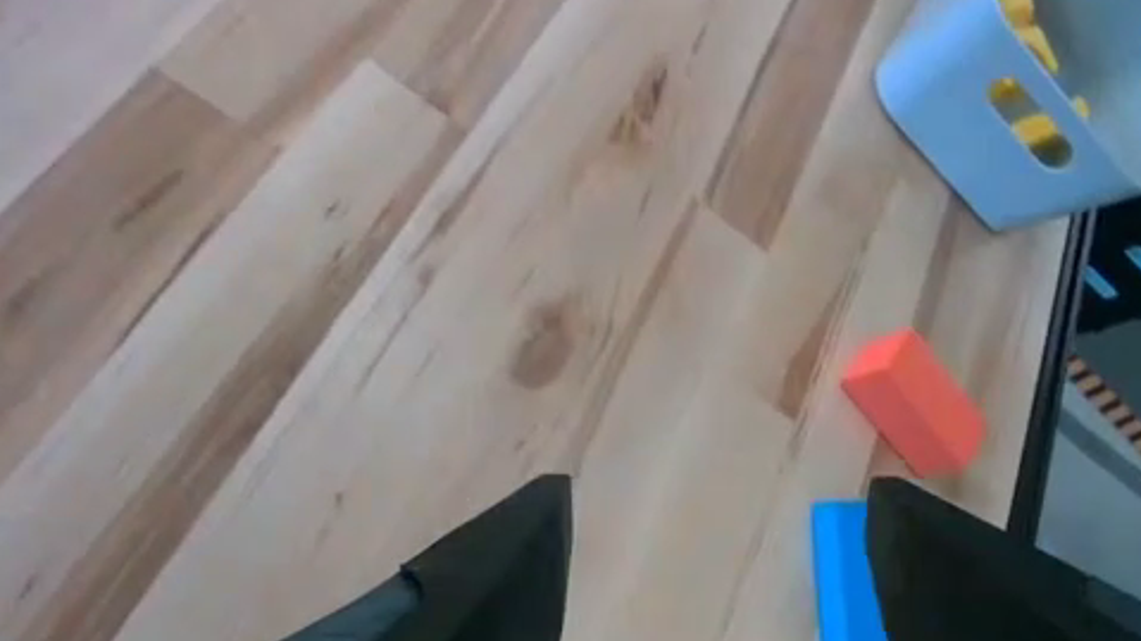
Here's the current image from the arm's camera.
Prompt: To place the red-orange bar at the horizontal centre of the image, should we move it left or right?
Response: left

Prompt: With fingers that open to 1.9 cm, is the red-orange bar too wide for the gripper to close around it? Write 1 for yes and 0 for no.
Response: 1

